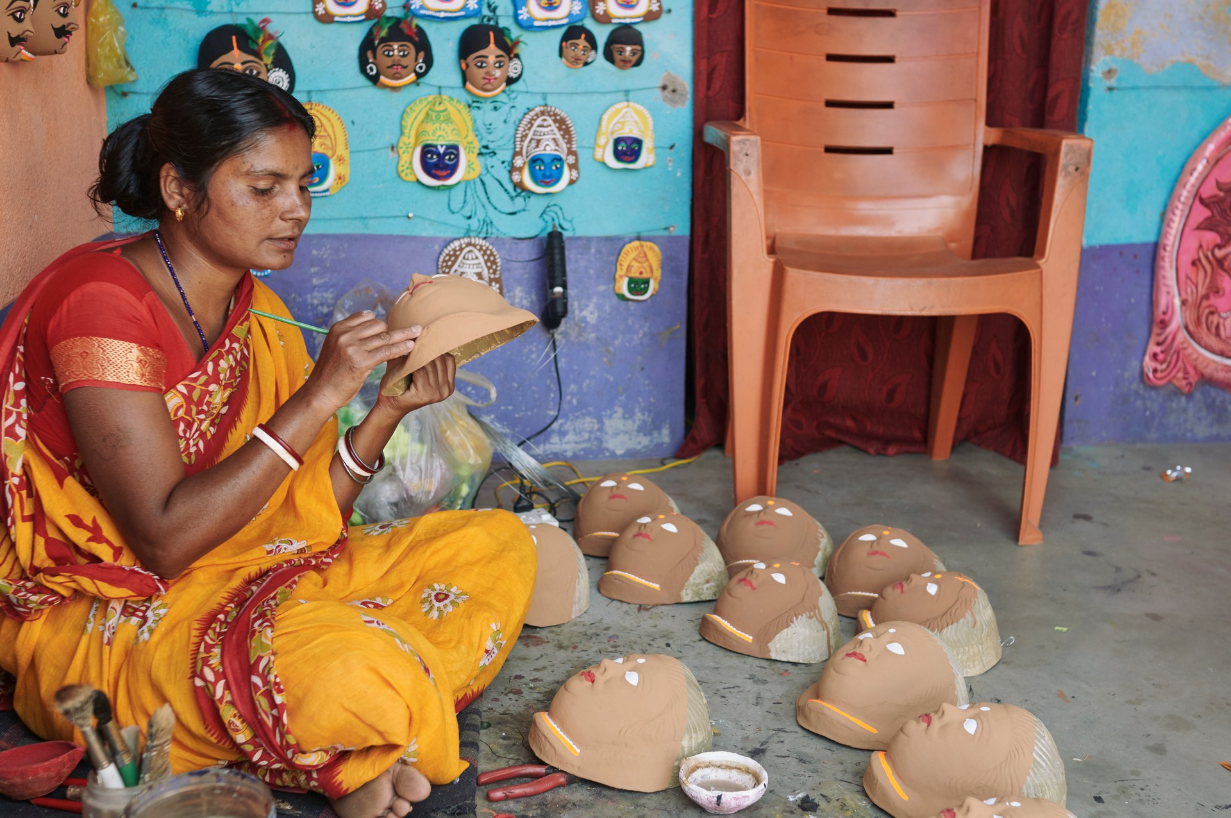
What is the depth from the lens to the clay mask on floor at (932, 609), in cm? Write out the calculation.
Opposite edges: (861, 610), (995, 664)
Physical span parallel to the image plane ≈ 28.1 cm
Span in pixels = √((995 - 861)² + (664 - 610)²) = 144 px
Focal length ≈ 1050 px
Depth = focal length · physical span / span in pixels = 1050 · 28.1 / 144 = 204.9 cm
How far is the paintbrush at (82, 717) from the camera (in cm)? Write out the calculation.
Opposite edges: (72, 684), (103, 786)
Physical span parallel to the image plane ≈ 11.3 cm
Span in pixels = √((103 - 72)² + (786 - 684)²) = 107 px
Depth = focal length · physical span / span in pixels = 1050 · 11.3 / 107 = 110.9 cm
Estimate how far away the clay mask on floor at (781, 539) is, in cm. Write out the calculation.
Opposite edges: (716, 539), (831, 539)
Physical span parallel to the image plane ≈ 26.5 cm
Span in pixels = 831 - 716 = 115 px
Depth = focal length · physical span / span in pixels = 1050 · 26.5 / 115 = 242.0 cm
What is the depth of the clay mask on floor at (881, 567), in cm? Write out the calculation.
Opposite edges: (837, 611), (939, 558)
Physical span parallel to the image plane ≈ 24.9 cm
Span in pixels = √((939 - 837)² + (611 - 558)²) = 115 px
Depth = focal length · physical span / span in pixels = 1050 · 24.9 / 115 = 227.3 cm
